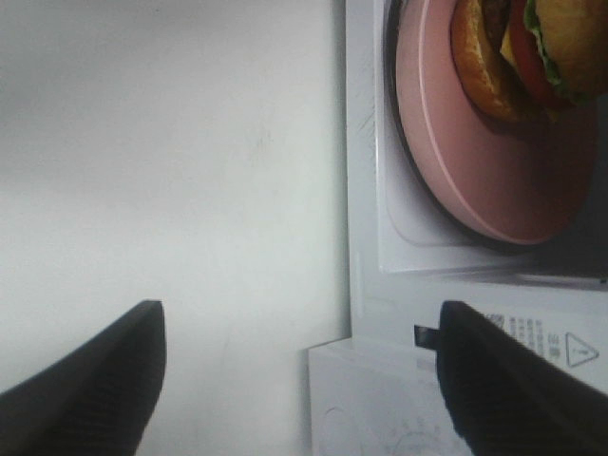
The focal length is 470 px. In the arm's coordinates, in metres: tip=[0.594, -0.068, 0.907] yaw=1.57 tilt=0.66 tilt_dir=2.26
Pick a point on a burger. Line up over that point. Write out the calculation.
Burger: at (532, 48)
Going straight down, the gripper lands at: (146, 276)
Error right in the image: about 0.184 m
Error up in the image: about 0.127 m
Image right, in the arm's axes = (cos(yaw), sin(yaw)) = (cos(1.57), sin(1.57)) = (0.001, 1.000)
Image up, in the arm's axes = (-sin(yaw), cos(yaw)) = (-1.000, 0.001)
Move = error right * image right + error up * image up = 0.184 * (0.001, 1.000) + 0.127 * (-1.000, 0.001) = (-0.127, 0.184) m
Goal = tip + move = (0.594, -0.068) + (-0.127, 0.184) = (0.467, 0.116) m
Length of the move = sqrt((-0.127)^2 + 0.184^2) = 0.224 m
Lined up before moving (within 0.02 m)? 0.224 >= 0.02, so no
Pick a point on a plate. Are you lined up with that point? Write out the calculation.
Plate: at (475, 161)
Going straight down, the gripper lands at: (146, 276)
Error right in the image: about 0.203 m
Error up in the image: about 0.071 m
Image right, in the arm's axes = (cos(yaw), sin(yaw)) = (cos(1.57), sin(1.57)) = (0.001, 1.000)
Image up, in the arm's axes = (-sin(yaw), cos(yaw)) = (-1.000, 0.001)
Move = error right * image right + error up * image up = 0.203 * (0.001, 1.000) + 0.071 * (-1.000, 0.001) = (-0.071, 0.203) m
Goal = tip + move = (0.594, -0.068) + (-0.071, 0.203) = (0.523, 0.135) m
Length of the move = sqrt((-0.071)^2 + 0.203^2) = 0.215 m
Lined up (within 0.02 m)? 0.215 >= 0.02, so no
